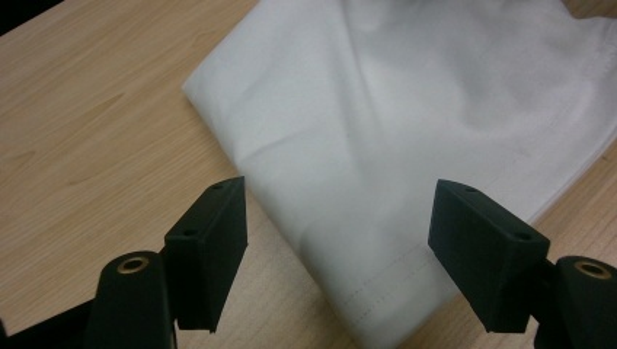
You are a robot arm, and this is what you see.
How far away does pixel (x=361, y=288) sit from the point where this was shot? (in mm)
97 mm
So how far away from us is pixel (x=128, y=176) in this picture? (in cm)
19.4 cm
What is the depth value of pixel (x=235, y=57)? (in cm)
17.7 cm
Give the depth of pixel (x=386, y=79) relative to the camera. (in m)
0.159 m
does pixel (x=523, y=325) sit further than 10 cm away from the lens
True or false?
false
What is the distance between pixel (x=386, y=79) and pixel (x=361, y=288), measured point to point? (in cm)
10.6 cm
